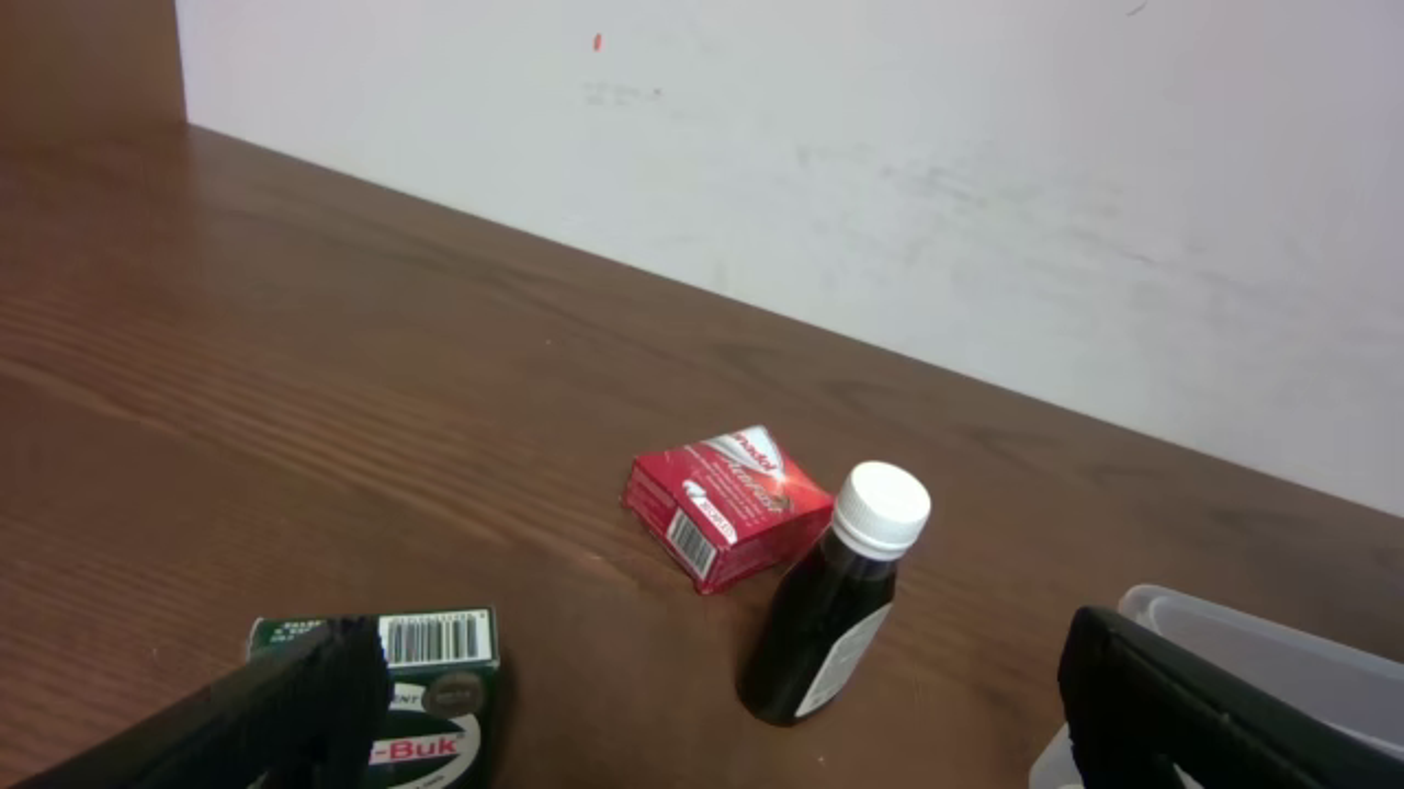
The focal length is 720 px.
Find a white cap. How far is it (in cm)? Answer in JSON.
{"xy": [885, 502], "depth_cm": 24.3}
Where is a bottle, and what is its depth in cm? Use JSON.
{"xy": [830, 603], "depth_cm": 25.6}
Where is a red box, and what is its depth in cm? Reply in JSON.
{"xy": [733, 507], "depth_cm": 33.3}
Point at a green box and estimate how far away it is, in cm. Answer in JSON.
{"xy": [431, 752], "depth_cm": 21.7}
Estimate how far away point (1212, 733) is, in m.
0.067
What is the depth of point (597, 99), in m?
0.584
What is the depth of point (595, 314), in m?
0.547
